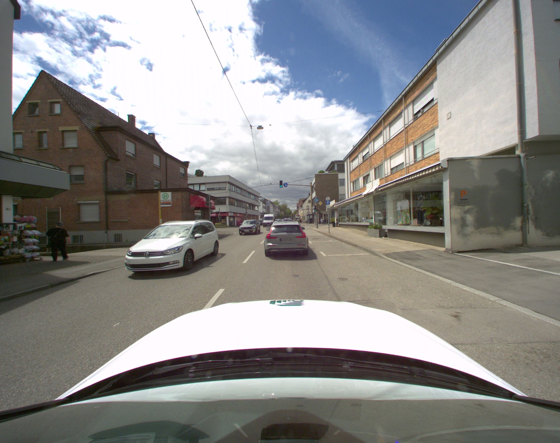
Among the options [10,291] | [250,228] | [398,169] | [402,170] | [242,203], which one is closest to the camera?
[10,291]

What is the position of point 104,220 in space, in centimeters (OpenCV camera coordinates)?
(-1482, 6, 1734)

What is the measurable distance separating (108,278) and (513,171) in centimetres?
1394

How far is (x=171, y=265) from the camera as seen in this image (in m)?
6.49

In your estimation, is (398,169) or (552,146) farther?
(398,169)

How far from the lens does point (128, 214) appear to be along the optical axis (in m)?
17.2

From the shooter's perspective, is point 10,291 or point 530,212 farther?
point 530,212

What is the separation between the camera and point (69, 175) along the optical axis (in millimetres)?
9326

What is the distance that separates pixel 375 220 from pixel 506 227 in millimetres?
7987

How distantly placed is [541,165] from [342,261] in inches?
312

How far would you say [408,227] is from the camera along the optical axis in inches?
413

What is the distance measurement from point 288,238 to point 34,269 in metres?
8.79

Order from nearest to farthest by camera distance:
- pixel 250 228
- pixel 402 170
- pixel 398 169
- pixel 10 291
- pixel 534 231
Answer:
pixel 10 291
pixel 534 231
pixel 402 170
pixel 398 169
pixel 250 228

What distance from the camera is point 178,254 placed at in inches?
260

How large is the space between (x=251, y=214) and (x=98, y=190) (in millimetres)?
51800

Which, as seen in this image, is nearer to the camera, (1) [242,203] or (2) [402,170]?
(2) [402,170]

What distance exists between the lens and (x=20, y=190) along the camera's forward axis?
25.7 feet

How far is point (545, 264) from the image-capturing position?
539 centimetres

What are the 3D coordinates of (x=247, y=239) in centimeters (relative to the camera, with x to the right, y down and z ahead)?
(-296, 151, 1702)

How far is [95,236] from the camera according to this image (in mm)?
17237

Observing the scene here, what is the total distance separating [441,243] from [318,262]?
5417mm

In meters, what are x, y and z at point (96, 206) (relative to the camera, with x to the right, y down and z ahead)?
(-15.68, -1.12, 17.50)

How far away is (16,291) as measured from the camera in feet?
16.0
